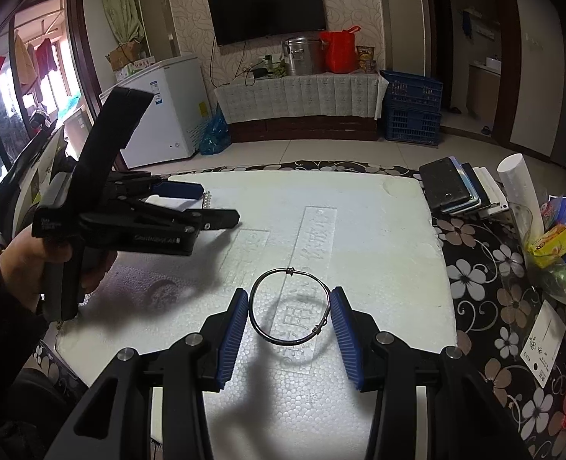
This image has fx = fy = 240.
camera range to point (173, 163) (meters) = 1.76
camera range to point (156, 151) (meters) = 1.71
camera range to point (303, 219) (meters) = 0.21
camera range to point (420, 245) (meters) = 0.17
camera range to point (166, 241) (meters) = 0.14
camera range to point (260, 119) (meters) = 1.61
